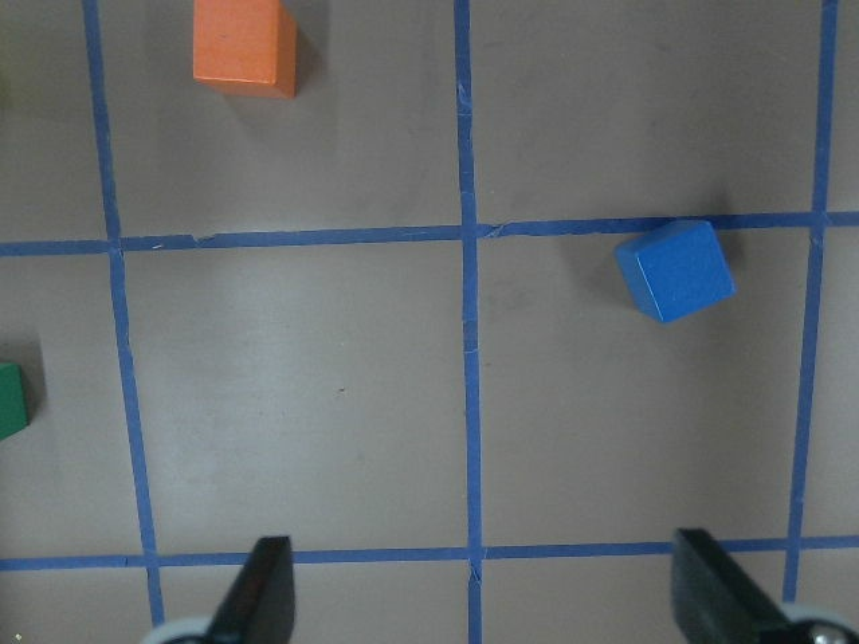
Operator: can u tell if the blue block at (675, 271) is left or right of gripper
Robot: right
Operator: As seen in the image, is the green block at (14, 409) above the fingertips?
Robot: yes
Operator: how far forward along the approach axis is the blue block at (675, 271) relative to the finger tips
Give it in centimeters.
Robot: 22.7 cm
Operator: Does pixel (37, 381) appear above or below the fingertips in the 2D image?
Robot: above
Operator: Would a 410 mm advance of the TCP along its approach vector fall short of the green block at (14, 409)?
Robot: no
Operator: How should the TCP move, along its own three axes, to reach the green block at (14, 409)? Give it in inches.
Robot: left by 12.1 in; down by 1.4 in; forward by 10.7 in
